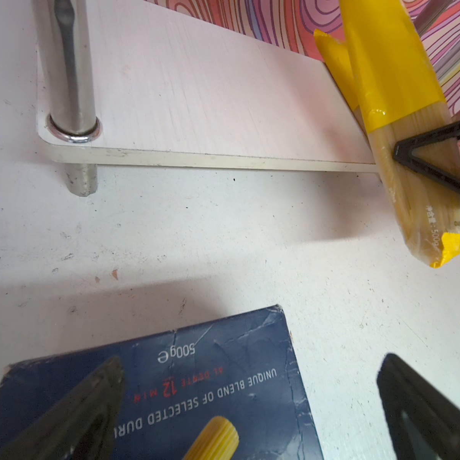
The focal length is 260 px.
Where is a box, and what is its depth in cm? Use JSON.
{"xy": [151, 385], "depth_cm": 12.2}
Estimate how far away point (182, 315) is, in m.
0.21
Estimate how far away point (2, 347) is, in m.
0.16
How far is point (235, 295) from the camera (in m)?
0.24
